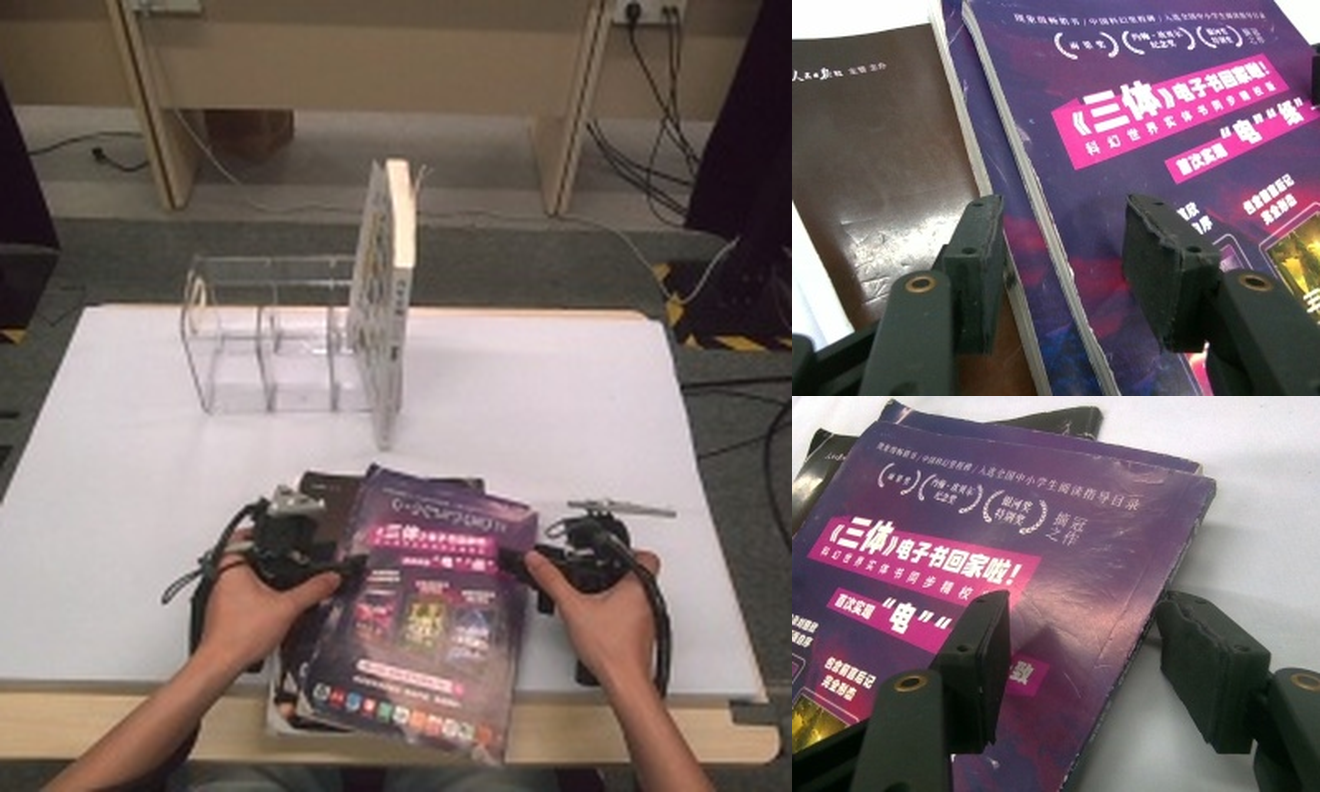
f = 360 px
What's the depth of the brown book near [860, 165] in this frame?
The brown book near [860, 165] sits about 11.3 centimetres away.

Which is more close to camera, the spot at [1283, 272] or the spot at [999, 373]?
The spot at [999, 373] is nearer.

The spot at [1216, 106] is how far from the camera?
About 16.9 centimetres.

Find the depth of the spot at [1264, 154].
It's roughly 16.5 centimetres from the lens.

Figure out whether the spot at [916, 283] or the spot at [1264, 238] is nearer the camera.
The spot at [916, 283] is in front.

